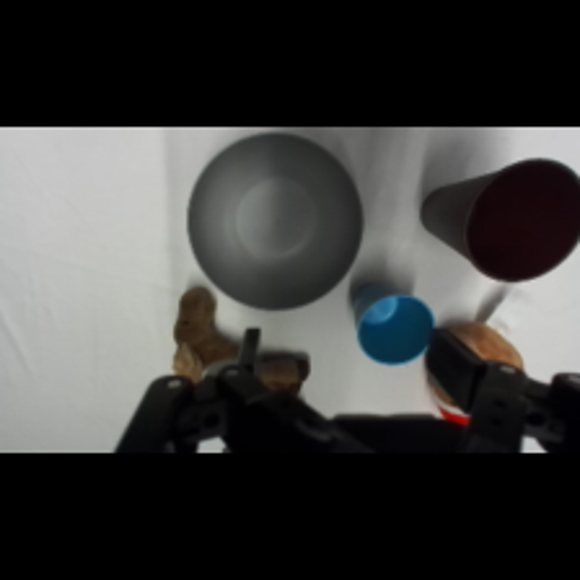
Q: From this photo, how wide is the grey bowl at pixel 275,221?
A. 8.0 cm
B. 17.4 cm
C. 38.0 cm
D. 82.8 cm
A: B.
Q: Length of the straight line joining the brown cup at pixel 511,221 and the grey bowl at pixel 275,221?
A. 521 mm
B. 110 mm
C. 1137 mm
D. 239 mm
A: D.
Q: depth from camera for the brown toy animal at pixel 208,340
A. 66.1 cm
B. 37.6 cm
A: B.
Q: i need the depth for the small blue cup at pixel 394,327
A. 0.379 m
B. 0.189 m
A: A.
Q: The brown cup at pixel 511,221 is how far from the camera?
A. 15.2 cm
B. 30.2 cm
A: B.
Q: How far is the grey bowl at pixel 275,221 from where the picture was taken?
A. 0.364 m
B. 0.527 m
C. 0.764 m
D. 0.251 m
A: A.
